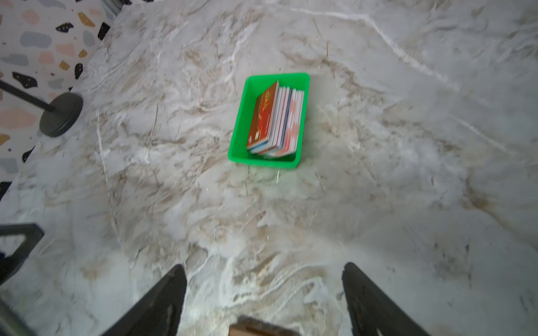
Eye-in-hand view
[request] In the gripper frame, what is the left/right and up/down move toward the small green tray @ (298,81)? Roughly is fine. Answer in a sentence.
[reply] The planar move that aligns the end effector with the small green tray is 4 centimetres right and 7 centimetres up.
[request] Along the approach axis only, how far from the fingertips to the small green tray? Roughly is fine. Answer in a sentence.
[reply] The small green tray lies ahead of the gripper tips, along the gripper axis, by 22 centimetres.
